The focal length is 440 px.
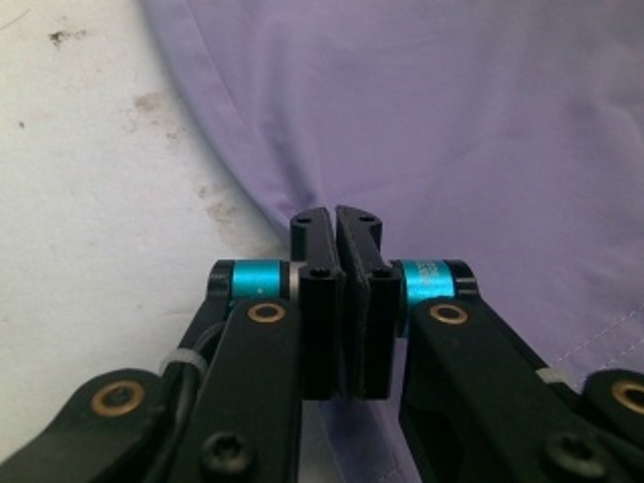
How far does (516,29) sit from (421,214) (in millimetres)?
103

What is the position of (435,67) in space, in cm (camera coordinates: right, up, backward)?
(4.0, 6.1, -15.6)

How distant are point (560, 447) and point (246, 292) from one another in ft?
0.176

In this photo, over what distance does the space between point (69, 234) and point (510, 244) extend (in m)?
0.116

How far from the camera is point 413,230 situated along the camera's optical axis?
11.0 cm

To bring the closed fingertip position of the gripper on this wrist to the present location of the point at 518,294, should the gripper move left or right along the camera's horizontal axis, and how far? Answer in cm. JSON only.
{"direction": "right", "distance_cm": 4.3}

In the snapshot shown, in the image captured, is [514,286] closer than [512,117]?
Yes

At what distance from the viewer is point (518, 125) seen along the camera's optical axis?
14.1 cm

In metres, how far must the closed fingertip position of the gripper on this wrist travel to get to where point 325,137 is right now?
0.041

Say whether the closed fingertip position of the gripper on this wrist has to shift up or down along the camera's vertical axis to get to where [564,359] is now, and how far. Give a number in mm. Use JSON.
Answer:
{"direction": "down", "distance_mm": 18}

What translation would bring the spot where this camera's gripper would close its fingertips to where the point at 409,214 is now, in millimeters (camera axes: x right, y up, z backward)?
(20, 14, 1)

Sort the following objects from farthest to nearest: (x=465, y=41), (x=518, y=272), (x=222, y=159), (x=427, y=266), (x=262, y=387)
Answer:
(x=465, y=41), (x=222, y=159), (x=518, y=272), (x=427, y=266), (x=262, y=387)

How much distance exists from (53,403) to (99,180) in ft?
0.206

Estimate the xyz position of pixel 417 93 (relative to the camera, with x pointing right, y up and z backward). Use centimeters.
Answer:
(3.1, 4.9, -14.7)

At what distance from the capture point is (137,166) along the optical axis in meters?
0.128

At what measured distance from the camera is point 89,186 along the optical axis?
0.123m

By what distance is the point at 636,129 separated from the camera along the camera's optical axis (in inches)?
5.58

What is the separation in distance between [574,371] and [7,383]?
0.126 m

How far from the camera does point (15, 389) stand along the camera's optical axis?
0.311 ft

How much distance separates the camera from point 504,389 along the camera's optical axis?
58 millimetres

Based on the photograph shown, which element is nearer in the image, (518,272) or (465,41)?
(518,272)

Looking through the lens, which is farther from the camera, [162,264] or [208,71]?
[208,71]

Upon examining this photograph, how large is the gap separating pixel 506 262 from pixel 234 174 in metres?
0.077

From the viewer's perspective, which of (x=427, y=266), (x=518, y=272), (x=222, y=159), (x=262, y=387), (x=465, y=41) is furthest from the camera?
(x=465, y=41)

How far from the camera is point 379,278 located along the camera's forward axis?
0.251 feet

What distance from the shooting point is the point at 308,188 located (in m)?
0.115

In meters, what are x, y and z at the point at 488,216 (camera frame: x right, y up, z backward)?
(0.043, 0.006, -0.116)
